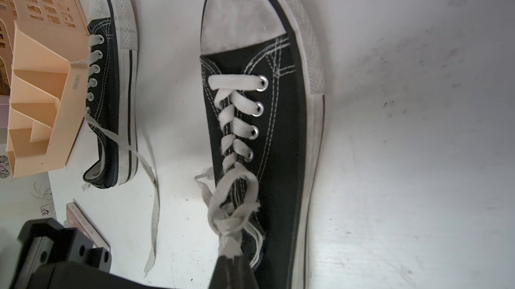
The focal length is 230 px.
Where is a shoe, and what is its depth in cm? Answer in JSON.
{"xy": [262, 73], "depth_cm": 14.7}
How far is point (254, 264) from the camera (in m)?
0.17
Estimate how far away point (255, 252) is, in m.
0.17
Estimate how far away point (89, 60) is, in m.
0.27
